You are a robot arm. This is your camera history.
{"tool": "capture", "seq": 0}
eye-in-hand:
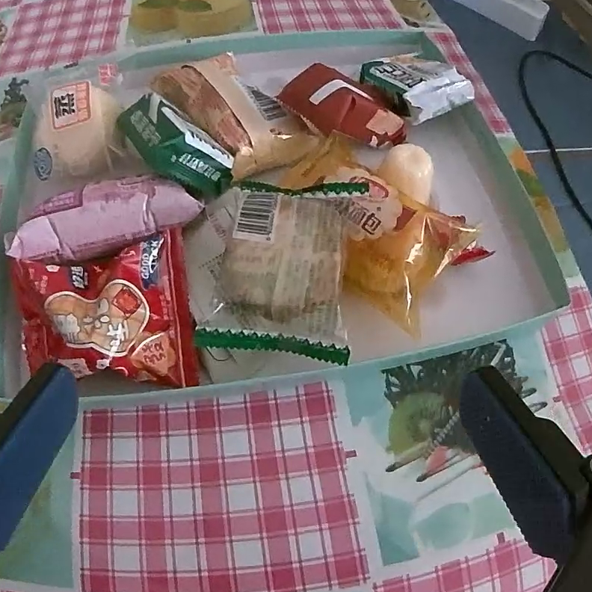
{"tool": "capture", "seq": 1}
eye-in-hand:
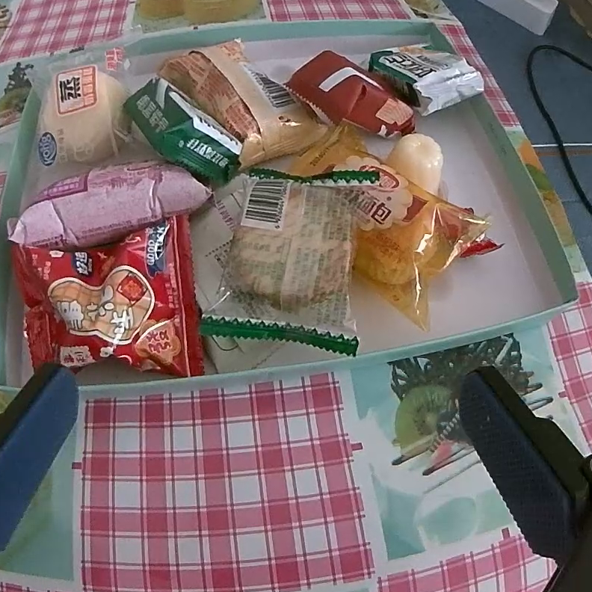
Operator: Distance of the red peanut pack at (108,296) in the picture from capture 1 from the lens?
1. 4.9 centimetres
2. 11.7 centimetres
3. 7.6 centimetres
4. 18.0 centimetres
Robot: 4.
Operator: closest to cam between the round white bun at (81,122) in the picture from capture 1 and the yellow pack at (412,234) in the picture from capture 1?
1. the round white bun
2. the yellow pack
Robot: 2.
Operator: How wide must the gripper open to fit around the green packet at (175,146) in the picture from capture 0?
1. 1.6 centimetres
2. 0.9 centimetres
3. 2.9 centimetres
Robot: 3.
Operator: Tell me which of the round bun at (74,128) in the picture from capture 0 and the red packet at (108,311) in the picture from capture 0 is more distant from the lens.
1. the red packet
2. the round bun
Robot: 2.
